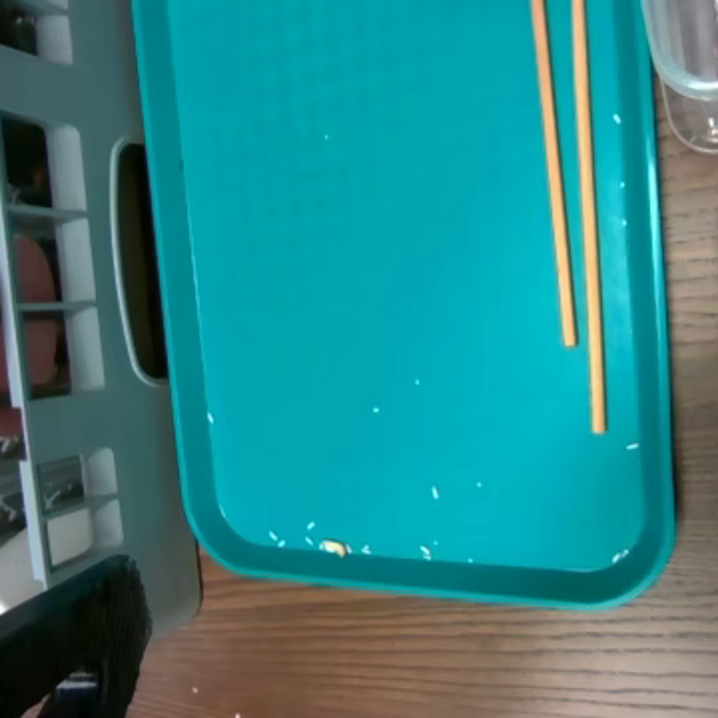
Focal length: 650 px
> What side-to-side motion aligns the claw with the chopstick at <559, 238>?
5.0 cm to the right
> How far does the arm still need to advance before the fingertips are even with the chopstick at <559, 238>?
24.2 cm
